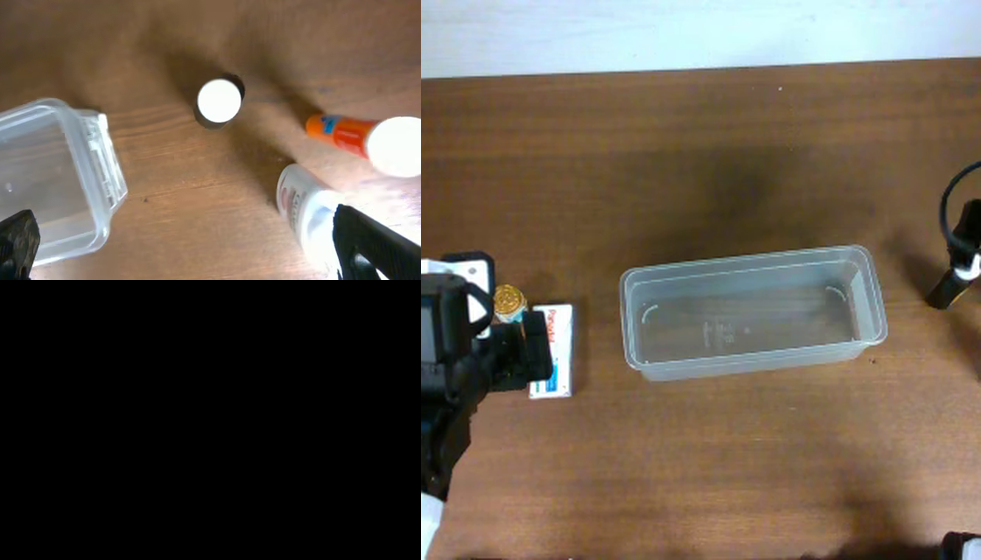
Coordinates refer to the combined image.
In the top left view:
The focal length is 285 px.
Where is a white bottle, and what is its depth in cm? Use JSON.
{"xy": [307, 210], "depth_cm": 21.2}
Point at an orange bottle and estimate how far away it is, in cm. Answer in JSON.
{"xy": [343, 134], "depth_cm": 20.7}
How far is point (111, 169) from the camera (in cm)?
29.3
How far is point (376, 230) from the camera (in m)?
0.072
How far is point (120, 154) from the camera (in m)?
0.328
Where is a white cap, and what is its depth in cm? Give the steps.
Pixel: (220, 100)
Opposite edges: (203, 116), (234, 85)
Size in pixels = √((234 - 203)² + (116 - 85)²) = 44 px
True size ≈ 3.0 cm
Depth = focal length × true size / size in pixels = 285 × 3.0 / 44 = 19.4 cm
